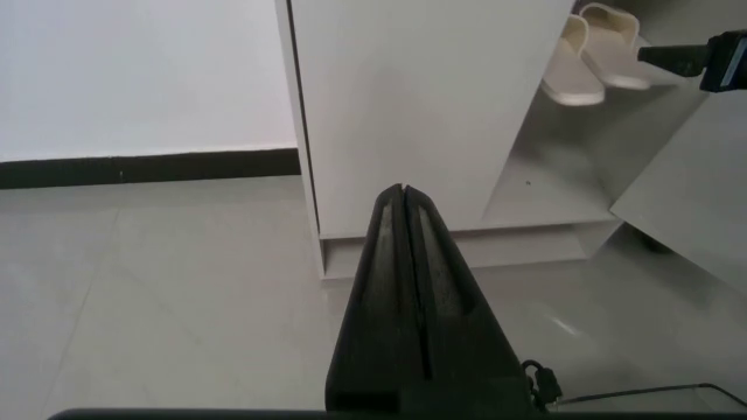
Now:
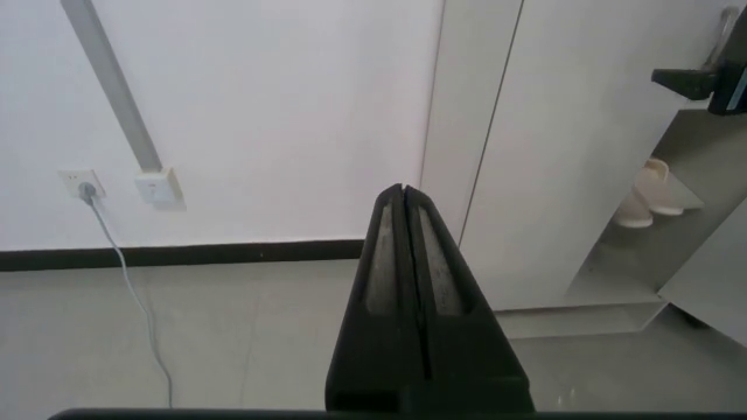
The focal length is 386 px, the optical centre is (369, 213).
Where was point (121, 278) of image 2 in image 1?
out of view
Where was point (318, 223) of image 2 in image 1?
[177, 129]
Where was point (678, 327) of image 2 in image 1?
[639, 254]
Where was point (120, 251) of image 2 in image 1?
out of view
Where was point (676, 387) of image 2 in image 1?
[626, 326]
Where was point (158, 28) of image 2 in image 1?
out of view
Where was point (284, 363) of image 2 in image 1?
[130, 305]
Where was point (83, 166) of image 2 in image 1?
out of view
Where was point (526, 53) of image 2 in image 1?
out of view
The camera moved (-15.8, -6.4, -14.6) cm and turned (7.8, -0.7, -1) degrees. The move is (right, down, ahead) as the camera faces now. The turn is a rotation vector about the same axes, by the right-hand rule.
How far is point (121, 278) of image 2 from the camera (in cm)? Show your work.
In image 1: out of view, so can't triangulate
Depth ≈ 68.4 cm
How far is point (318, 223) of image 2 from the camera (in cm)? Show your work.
In image 1: (177, 129)
Lens distortion: small
With the camera's turn undone = (177, 129) rotated by (-7.8, 0.7, 1) degrees = (188, 180)
Disparity in x = 188 - 318 = -130 px
Pixels from centre = 188 - 369 = -181 px
Depth = (focal length * move right - pixels from centre * move ahead) / disparity = (386 * (-15.8) - (-181) * (-14.6)) / (-130) = (-6098.8 - 2642.6) / (-130) = -8741.4 / (-130) = 67.2 cm
